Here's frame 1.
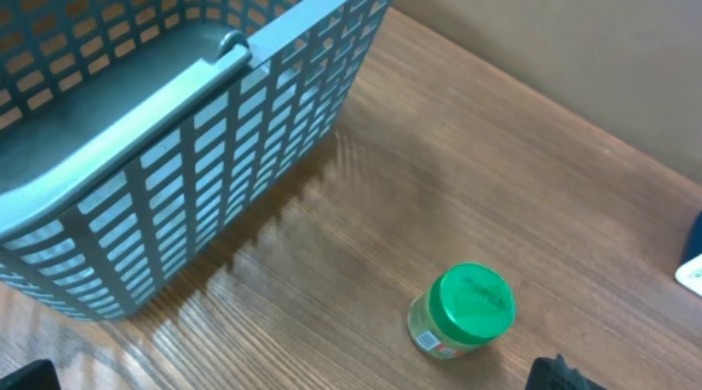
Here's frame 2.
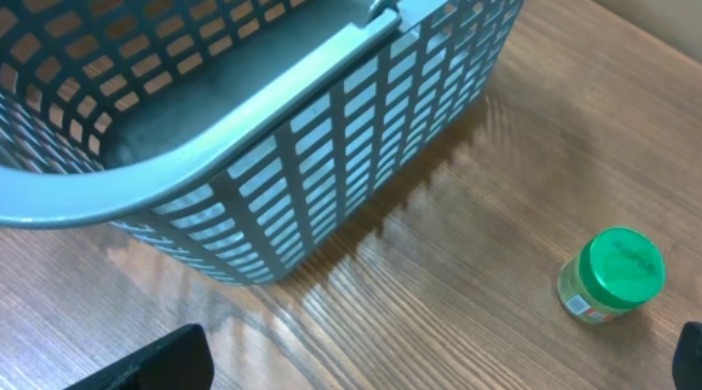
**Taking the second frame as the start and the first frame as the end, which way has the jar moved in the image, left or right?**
Left.

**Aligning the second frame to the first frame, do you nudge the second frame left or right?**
Left.

